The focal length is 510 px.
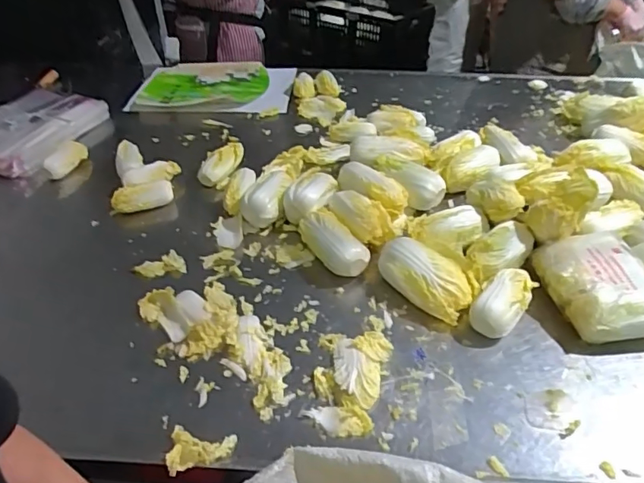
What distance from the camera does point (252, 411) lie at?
0.647 m

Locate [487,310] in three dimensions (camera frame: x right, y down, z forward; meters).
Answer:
(0.233, 0.098, 0.712)

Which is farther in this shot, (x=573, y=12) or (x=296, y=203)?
(x=573, y=12)

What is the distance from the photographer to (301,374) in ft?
2.252

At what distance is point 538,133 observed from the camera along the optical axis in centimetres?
122.1

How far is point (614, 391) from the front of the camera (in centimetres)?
66.8

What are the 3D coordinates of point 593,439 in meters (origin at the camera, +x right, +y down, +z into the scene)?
(0.329, 0.240, 0.609)

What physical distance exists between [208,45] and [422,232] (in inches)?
40.61

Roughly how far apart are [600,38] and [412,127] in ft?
2.831

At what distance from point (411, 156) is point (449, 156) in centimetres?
7.5

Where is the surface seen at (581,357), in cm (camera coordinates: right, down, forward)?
(36.5, 16.3, 70.7)

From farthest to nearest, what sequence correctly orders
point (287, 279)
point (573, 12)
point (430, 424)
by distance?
point (573, 12), point (287, 279), point (430, 424)

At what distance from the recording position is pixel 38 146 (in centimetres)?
110.8

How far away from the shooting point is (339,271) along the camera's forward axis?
0.815 m

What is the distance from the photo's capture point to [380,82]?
1.407m

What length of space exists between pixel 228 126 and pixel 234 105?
0.341ft

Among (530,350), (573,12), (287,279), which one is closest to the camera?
(530,350)

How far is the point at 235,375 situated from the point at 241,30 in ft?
3.776

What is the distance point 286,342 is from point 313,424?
135 millimetres

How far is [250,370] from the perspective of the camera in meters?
0.689

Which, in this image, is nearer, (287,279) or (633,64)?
(287,279)

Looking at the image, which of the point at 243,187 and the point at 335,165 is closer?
the point at 243,187

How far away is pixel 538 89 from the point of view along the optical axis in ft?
4.506
